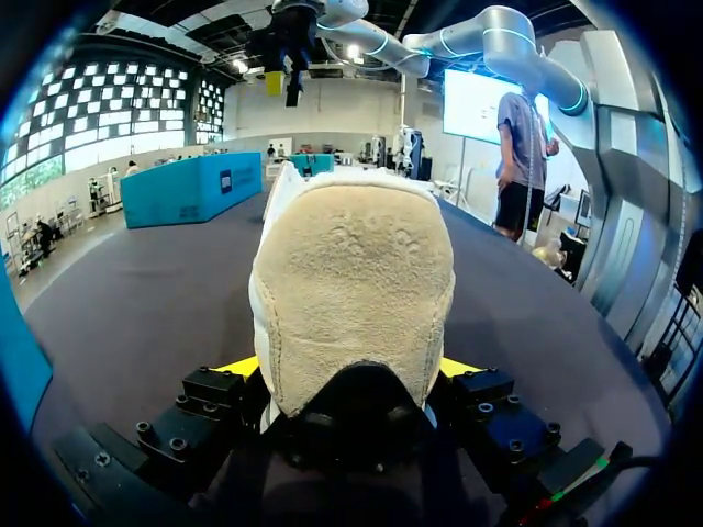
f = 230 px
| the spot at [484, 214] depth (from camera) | 3202 mm |
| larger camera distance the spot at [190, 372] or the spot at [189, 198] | The spot at [189, 198] |
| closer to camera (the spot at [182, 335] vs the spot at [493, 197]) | The spot at [182, 335] |
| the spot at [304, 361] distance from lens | 65 mm |
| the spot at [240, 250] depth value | 292 mm |
